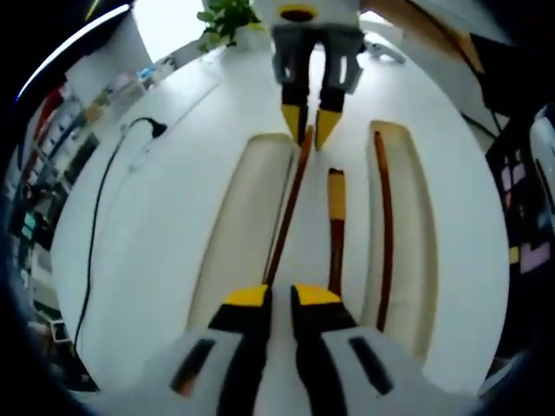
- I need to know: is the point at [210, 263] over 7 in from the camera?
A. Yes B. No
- B
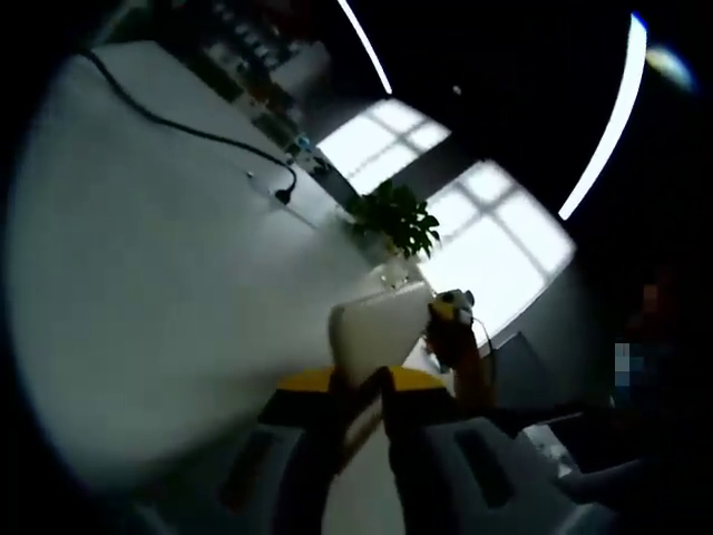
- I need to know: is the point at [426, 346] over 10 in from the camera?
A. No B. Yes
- B
